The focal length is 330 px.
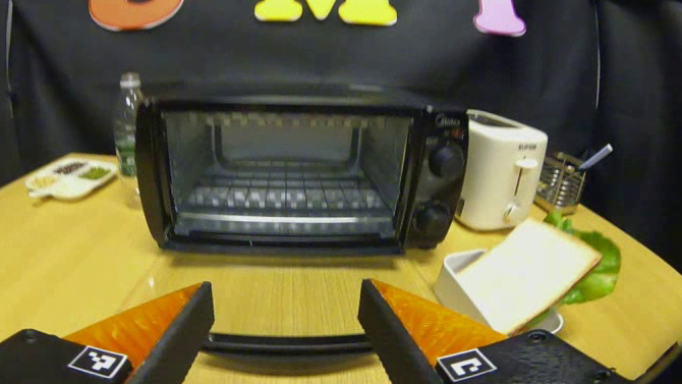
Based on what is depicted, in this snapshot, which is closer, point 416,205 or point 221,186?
point 416,205

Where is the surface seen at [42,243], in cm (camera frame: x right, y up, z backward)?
(-37.0, -9.5, -28.0)

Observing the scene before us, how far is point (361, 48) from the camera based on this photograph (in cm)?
67.7

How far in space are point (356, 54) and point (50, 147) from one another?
0.856m

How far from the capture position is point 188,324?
0.107 metres

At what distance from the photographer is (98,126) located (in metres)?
0.627

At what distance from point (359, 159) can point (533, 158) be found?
0.868 feet

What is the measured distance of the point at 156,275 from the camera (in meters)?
0.293

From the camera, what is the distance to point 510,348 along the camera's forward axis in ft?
0.260

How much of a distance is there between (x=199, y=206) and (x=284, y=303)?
17.1 centimetres

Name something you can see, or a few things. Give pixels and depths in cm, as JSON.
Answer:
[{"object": "rack", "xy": [283, 196], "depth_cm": 41.7}, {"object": "bread slice", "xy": [517, 273], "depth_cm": 24.9}, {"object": "toaster", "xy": [502, 170], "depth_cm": 38.2}, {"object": "white dish", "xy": [456, 282], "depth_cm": 27.3}, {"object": "door handle", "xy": [283, 343], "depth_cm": 21.9}]

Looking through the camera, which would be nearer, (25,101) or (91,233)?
(91,233)

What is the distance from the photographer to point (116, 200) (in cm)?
41.8

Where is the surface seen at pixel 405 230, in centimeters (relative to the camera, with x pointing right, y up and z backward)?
(7.0, -4.8, -34.7)

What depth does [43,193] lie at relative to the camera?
0.357m

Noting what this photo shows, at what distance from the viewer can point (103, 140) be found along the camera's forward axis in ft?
2.120

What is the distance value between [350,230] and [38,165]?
35.29 inches

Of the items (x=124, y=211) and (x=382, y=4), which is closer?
(x=124, y=211)
